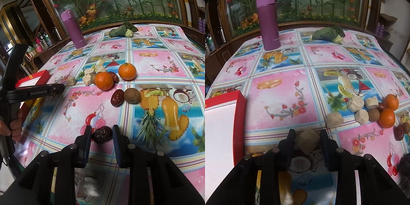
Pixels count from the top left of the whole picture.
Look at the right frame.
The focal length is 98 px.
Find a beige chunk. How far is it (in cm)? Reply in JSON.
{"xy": [309, 140], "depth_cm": 10.5}
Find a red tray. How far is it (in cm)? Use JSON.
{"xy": [241, 110], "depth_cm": 13.0}
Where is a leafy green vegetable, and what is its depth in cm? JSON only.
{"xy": [328, 34], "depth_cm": 30.0}
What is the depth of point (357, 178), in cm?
9.1
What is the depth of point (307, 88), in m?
0.175
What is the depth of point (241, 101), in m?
0.135
